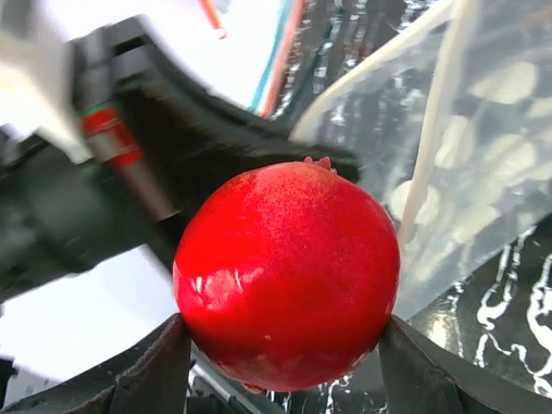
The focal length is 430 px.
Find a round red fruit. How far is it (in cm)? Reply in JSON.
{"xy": [288, 277], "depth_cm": 11.2}
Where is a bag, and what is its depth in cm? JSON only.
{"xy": [505, 142], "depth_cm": 35.2}
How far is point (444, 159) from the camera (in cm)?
40.0
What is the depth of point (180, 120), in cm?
14.8
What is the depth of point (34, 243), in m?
0.164
